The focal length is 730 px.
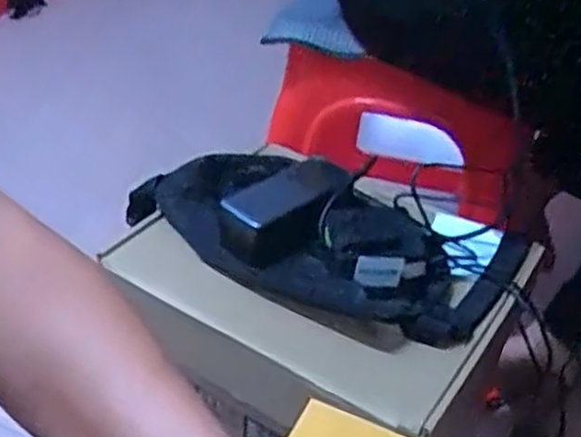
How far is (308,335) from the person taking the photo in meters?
0.62

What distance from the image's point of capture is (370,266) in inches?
24.12

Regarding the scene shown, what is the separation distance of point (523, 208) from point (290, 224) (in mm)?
567

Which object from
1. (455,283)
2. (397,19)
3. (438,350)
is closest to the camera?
(438,350)

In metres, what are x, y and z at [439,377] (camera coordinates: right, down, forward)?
(0.119, 0.126, 0.582)

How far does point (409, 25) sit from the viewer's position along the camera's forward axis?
0.82 metres

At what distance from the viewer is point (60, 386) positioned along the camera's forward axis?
0.27 m

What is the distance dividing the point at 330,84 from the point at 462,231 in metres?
0.28

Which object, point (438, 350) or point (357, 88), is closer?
point (438, 350)

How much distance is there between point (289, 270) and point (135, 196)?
180 mm

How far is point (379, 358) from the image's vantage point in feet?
1.94

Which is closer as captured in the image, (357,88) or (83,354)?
(83,354)

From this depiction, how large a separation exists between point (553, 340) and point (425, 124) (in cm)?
27.9

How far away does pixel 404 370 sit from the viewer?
0.58m

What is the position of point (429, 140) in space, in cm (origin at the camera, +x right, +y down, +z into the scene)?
(16.3, -9.1, 85.6)

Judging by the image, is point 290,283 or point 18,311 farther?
point 290,283

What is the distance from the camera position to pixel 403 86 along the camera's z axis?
0.83 meters

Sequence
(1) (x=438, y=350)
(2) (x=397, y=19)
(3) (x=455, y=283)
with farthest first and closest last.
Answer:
(2) (x=397, y=19) → (3) (x=455, y=283) → (1) (x=438, y=350)

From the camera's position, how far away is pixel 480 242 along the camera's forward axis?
2.253 feet

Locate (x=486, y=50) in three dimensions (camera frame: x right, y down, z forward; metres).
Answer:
(0.209, -0.179, 0.781)

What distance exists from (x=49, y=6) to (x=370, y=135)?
1877mm

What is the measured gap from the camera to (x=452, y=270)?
65.1 centimetres

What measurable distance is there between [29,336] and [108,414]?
0.155ft
